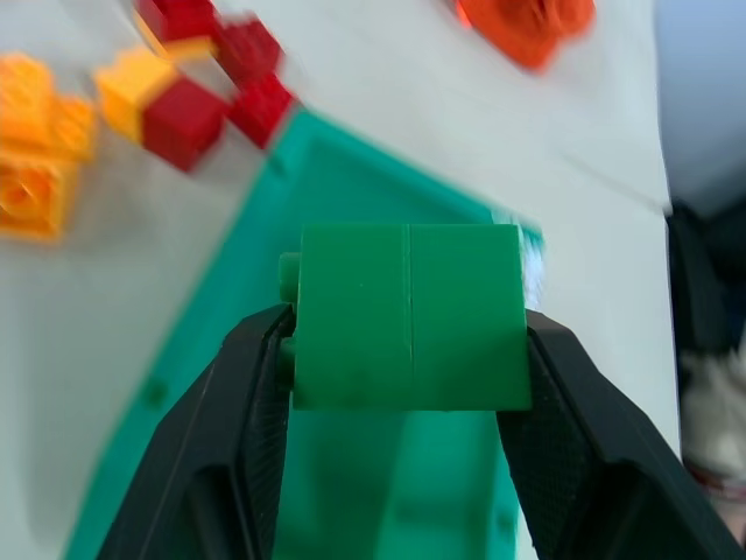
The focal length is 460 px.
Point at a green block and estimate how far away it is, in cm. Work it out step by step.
Location: (467, 285)
Edges: (467, 225), (472, 409)
Apparent size = sqrt((472 - 467)^2 + (409 - 225)^2) = 184 px
True size ≈ 3.3 cm
Depth = focal length * true size / apparent size = 460 * 3.3 / 184 = 8.2 cm
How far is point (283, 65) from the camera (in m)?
0.26
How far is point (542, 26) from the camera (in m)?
0.34
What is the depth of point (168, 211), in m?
0.20
